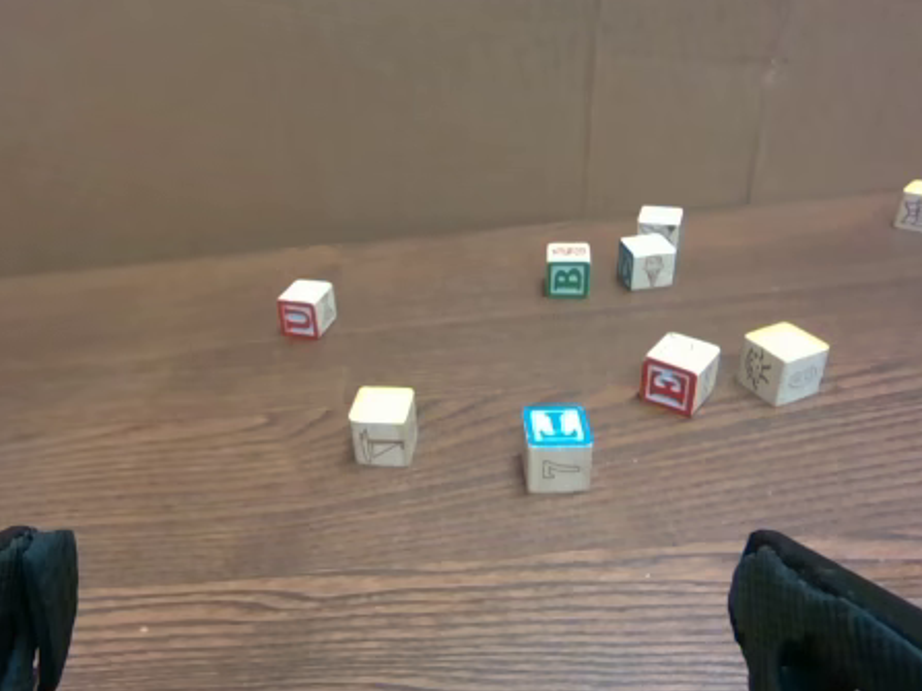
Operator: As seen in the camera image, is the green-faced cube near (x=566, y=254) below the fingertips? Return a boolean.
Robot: False.
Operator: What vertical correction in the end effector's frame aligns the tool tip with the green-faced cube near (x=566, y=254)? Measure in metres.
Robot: It's 0.089 m down.
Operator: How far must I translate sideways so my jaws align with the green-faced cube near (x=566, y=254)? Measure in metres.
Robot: About 0.134 m to the right, I think.
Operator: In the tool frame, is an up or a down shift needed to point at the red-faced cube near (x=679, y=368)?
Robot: For pointing at the red-faced cube near (x=679, y=368), the required vertical shift in the end effector's frame is down.
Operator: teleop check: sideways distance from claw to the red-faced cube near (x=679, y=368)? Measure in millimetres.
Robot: From here, 159 mm to the right.
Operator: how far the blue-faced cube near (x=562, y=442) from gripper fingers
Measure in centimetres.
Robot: Distance is 23.3 cm.
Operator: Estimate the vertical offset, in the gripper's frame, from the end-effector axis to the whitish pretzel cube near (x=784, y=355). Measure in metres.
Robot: Shift 0.094 m down.
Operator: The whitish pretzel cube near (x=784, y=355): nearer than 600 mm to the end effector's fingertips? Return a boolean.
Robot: True
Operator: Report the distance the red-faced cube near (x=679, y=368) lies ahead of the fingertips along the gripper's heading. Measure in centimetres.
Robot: That'd be 23.6 cm.
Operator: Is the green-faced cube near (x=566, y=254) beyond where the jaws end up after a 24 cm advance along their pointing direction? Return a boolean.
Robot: True
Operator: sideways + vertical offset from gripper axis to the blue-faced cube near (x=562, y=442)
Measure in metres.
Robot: Shift 0.086 m to the right and 0.111 m down.
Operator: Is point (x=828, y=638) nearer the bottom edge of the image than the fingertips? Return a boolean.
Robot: True.
